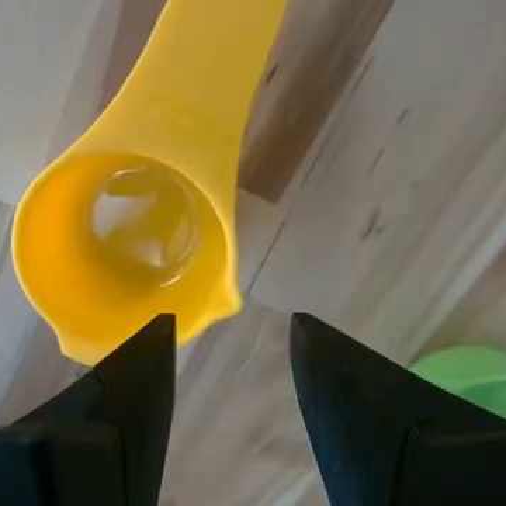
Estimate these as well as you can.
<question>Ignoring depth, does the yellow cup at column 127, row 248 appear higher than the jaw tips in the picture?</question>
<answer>Yep.</answer>
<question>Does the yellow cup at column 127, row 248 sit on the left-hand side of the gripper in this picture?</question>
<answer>Yep</answer>
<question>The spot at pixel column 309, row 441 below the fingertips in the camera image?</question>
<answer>Yep.</answer>
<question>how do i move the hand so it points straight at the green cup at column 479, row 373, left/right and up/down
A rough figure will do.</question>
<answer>Shift it 4 in to the right and 2 in down.</answer>
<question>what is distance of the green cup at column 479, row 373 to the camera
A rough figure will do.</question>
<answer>7 in.</answer>
